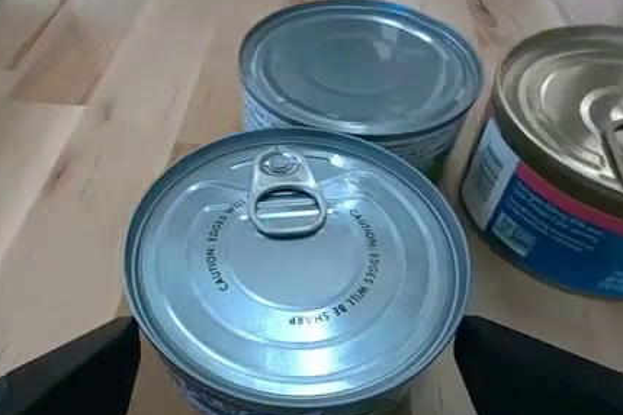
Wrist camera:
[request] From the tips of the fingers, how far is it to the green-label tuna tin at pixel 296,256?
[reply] About 2.0 centimeters.
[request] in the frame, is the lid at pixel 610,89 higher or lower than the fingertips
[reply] Higher.
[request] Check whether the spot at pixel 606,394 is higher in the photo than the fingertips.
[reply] No.
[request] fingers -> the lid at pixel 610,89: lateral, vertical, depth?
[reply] Right: 9.5 centimeters, up: 5.5 centimeters, forward: 5.3 centimeters.
